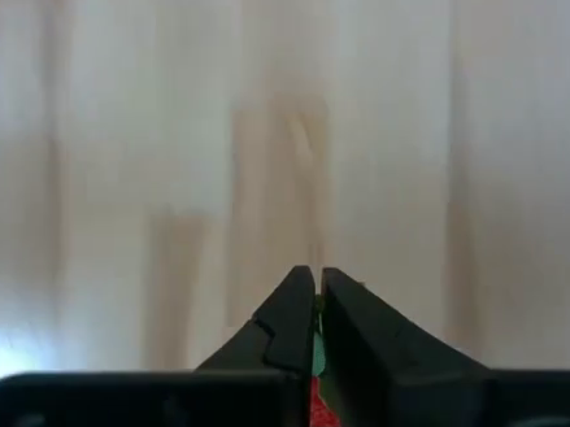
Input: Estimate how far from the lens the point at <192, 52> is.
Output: The camera is 7.4 in from the point at <192, 52>.
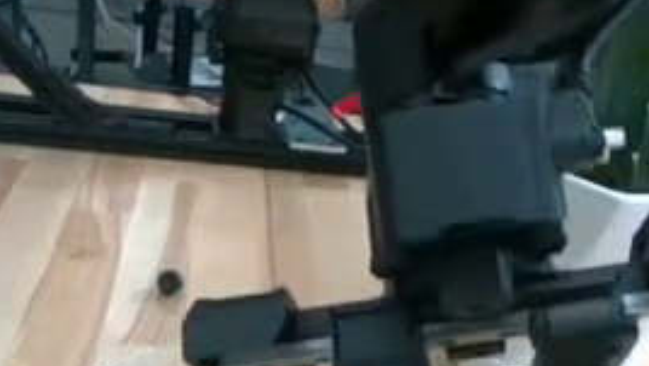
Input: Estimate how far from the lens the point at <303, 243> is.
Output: The camera is 22.8 in from the point at <303, 243>.
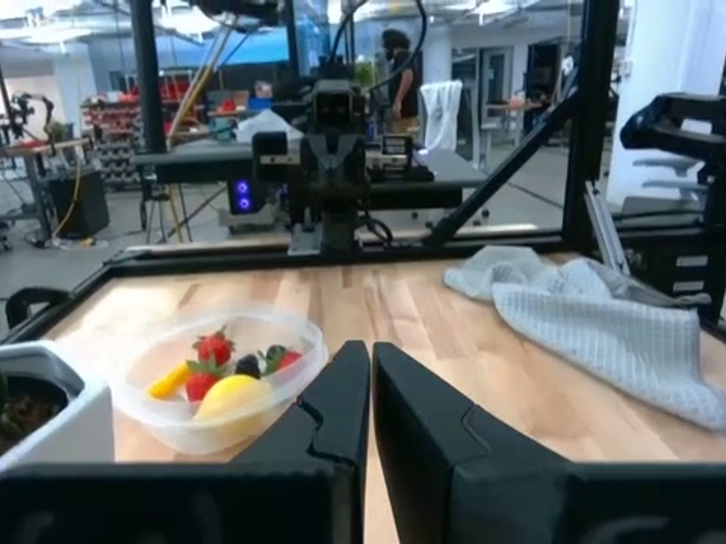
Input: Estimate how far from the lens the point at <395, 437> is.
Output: The camera is 3.2 in from the point at <395, 437>.
